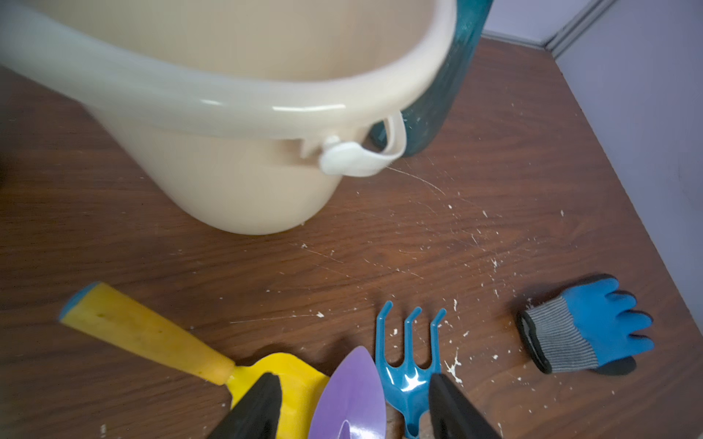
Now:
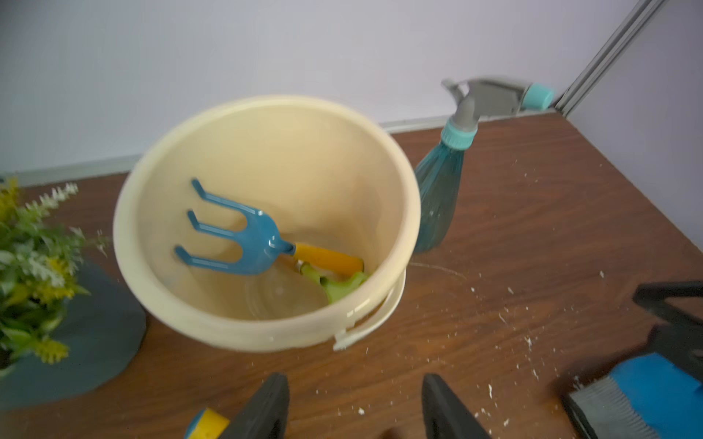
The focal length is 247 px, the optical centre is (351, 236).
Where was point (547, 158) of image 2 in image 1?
[534, 94]
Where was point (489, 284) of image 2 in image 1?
[466, 205]
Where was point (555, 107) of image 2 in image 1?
[546, 47]
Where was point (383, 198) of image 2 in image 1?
[391, 29]
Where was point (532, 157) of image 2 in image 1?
[521, 90]
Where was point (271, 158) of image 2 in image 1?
out of view
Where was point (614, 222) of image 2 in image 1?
[578, 169]
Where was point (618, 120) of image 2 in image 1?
[603, 70]
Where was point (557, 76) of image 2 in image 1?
[566, 1]
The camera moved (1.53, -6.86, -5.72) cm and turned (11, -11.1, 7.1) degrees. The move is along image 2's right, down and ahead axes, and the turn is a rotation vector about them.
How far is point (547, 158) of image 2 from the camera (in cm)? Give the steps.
In image 1: (534, 94)
Lens distortion: small, but non-square pixels can throw off triangulation
Estimated depth: about 52.4 cm
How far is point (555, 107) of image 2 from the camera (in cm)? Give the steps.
In image 1: (546, 47)
Lens distortion: small, but non-square pixels can throw off triangulation
Estimated depth: about 61.4 cm
